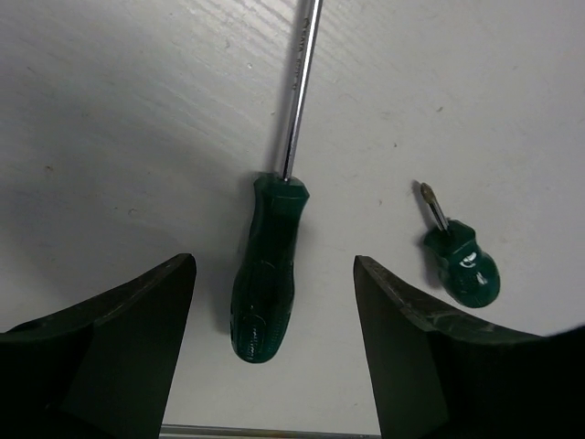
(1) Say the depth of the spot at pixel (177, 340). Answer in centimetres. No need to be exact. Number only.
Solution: 13
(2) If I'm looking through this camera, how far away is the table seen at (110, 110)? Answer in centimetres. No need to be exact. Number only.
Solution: 13
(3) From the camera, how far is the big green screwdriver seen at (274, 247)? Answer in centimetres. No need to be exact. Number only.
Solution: 16
